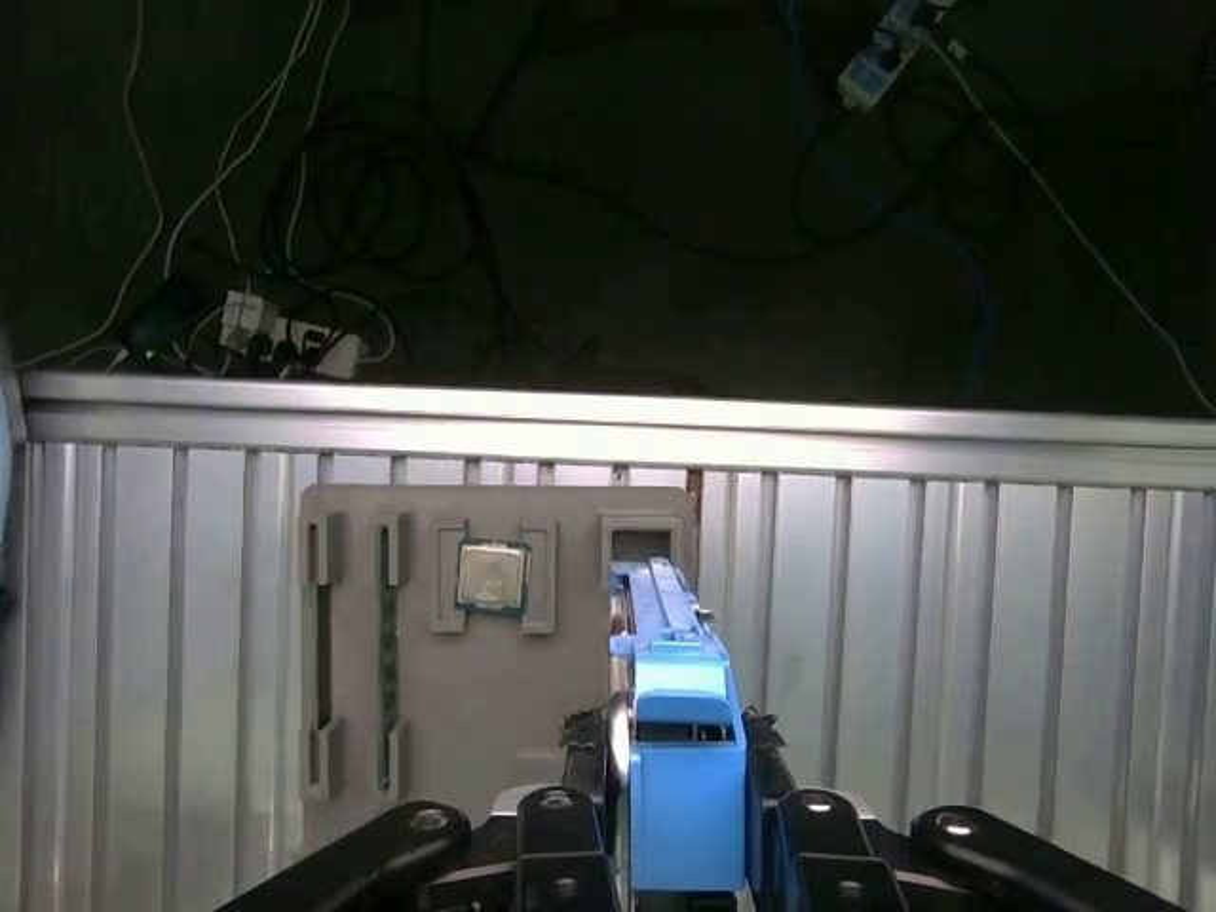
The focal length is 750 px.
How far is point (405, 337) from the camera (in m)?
1.22
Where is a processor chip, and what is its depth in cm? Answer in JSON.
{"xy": [491, 574], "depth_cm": 38.2}
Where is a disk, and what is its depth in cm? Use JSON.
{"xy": [656, 593], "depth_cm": 19.9}
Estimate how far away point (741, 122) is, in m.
1.19
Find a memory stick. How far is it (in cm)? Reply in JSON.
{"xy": [386, 656], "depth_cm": 37.8}
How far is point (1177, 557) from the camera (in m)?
0.40
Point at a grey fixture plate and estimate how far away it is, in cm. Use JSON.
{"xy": [498, 665], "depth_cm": 39.4}
